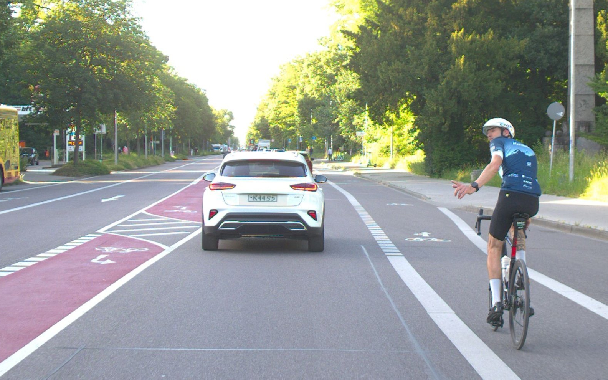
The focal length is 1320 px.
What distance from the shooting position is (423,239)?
78.1ft

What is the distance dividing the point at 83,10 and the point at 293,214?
62098mm

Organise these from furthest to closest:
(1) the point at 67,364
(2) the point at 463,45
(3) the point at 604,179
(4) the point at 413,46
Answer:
1. (4) the point at 413,46
2. (2) the point at 463,45
3. (3) the point at 604,179
4. (1) the point at 67,364

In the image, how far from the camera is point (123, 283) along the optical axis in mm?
14880

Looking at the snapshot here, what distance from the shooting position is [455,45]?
6188 cm

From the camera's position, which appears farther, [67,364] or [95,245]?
[95,245]

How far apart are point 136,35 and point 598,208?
48698 mm

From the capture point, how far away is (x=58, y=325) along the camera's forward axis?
1133cm

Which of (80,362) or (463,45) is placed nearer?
(80,362)

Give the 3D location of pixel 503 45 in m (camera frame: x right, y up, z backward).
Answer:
(9.33, 6.71, -61.64)

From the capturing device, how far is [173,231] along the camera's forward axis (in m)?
24.4

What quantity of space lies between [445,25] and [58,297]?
50.5m

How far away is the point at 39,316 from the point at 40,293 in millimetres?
1964

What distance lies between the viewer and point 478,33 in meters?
62.8

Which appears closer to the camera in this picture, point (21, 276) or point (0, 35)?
point (21, 276)

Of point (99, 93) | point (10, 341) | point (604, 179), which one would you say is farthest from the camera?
point (99, 93)

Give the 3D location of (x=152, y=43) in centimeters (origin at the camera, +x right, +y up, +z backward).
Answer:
(-908, 873, -7858)

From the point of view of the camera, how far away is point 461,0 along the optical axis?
208 feet

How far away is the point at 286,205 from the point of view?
1823 centimetres

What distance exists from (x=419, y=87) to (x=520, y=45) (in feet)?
17.3

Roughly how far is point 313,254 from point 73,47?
60008 mm

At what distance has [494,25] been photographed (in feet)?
211

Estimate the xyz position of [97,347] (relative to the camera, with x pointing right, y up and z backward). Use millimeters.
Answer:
(-1598, -1217, -10181)
